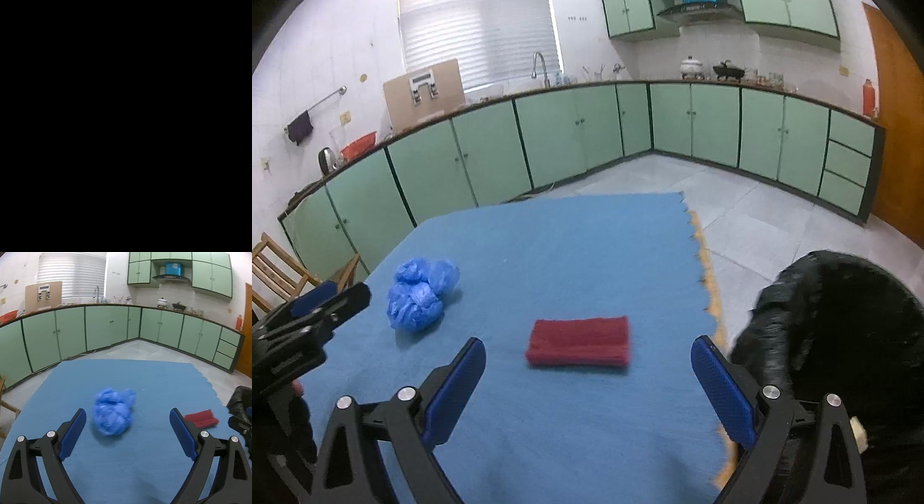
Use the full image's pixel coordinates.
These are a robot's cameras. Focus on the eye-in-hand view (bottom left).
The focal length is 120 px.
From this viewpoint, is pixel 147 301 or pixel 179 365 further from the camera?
pixel 147 301

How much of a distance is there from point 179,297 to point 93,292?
6.095ft

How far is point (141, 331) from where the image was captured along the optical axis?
8.322ft

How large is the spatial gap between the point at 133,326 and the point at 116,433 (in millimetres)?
2445

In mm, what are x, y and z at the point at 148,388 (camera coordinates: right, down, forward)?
(60, 28, 315)

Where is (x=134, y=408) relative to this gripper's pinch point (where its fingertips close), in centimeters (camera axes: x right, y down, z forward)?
(1.7, 3.1, 12.4)

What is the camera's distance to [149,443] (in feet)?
0.606

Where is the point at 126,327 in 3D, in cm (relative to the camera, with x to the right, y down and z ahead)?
(1.0, -98.0, 217.3)

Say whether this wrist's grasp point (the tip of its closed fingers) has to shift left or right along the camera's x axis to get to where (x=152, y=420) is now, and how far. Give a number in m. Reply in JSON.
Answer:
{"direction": "right", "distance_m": 0.051}

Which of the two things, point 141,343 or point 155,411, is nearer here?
point 155,411

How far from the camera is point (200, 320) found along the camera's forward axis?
1591 millimetres

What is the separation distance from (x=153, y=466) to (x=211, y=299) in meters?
2.862

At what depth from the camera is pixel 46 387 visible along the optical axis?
296 millimetres

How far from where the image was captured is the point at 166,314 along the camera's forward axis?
1.973 m

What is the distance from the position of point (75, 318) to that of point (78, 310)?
0.385 ft

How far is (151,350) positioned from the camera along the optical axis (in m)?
2.054

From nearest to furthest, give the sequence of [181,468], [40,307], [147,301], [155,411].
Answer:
[181,468] < [155,411] < [40,307] < [147,301]

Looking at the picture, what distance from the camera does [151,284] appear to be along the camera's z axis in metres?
2.036

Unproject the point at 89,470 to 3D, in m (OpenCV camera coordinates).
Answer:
(-0.058, 0.143, 0.137)

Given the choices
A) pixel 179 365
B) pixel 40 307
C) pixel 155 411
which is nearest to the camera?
pixel 155 411

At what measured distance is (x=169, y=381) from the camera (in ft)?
1.141

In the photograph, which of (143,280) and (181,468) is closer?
(181,468)

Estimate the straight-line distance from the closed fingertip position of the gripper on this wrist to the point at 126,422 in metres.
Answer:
0.080

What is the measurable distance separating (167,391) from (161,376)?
0.075 meters

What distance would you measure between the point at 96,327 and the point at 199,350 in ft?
6.028

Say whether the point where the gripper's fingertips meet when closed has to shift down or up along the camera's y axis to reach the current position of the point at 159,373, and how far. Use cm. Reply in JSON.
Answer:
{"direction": "up", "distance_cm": 5.2}

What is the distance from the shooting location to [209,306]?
1.671m
